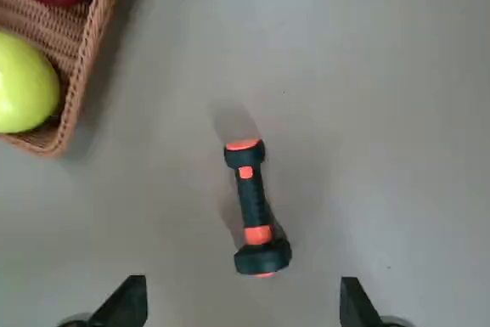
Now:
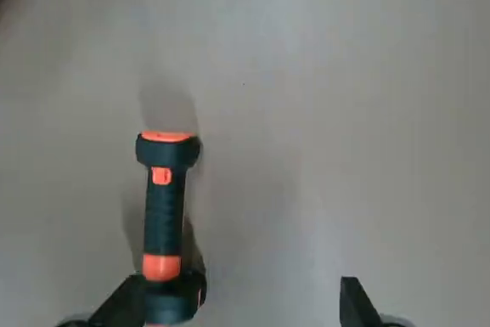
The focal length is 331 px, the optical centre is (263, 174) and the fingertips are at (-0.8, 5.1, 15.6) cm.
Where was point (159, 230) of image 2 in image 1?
[252, 210]
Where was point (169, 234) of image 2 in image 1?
[259, 211]
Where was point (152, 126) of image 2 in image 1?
[226, 139]
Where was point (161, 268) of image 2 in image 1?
[259, 235]
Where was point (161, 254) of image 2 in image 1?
[257, 225]
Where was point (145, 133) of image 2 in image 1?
[229, 146]
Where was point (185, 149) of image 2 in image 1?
[257, 151]
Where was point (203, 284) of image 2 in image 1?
[288, 244]
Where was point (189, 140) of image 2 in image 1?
[257, 144]
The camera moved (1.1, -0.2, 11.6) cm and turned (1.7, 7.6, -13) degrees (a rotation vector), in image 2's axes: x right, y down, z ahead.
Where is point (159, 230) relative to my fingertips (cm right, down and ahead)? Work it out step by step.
Same point in image 1: (252, 210)
Lens distortion: small
With the camera's turn undone = (252, 210) rotated by (-1.7, -7.6, 13) degrees = (199, 212)
Shift in x = 199 - 159 = 40 px
Pixels from centre = 199 - 263 = -64 px
Depth = (focal length * move right - pixels from centre * move ahead) / shift = (331 * 1.1 - (-64) * 11.6) / 40 = (364.1 - (-742.4)) / 40 = 1106.5 / 40 = 27.7 cm
Right of the camera = (x - centre x) * depth / focal length = (159 - 263) * 27.7 / 331 = -8.7 cm
Down from the camera = (y - centre y) * depth / focal length = (230 - 174) * 27.7 / 331 = 4.7 cm
From the fingertips = (right, down, depth) - fingertips = (-8.7, 4.7, 27.7) - (-0.8, 5.1, 15.6) = (-7.9, -0.4, 12.1) cm
Between the fingers? no
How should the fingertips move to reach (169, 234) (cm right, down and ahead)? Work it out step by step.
Same point in image 1: (259, 211)
Lens distortion: small
With the camera's turn undone = (259, 211) rotated by (-1.7, -7.6, 13) degrees = (206, 215)
Shift in x = 206 - 169 = 37 px
Pixels from centre = 206 - 263 = -57 px
Depth = (focal length * move right - pixels from centre * move ahead) / shift = (331 * 1.1 - (-57) * 11.6) / 37 = (364.1 - (-661.2)) / 37 = 1025.3 / 37 = 27.7 cm
Right of the camera = (x - centre x) * depth / focal length = (169 - 263) * 27.7 / 331 = -7.9 cm
Down from the camera = (y - centre y) * depth / focal length = (234 - 174) * 27.7 / 331 = 5.0 cm
From the fingertips = (right, down, depth) - fingertips = (-7.9, 5.0, 27.7) - (-0.8, 5.1, 15.6) = (-7.1, -0.1, 12.1) cm
Between the fingers? no
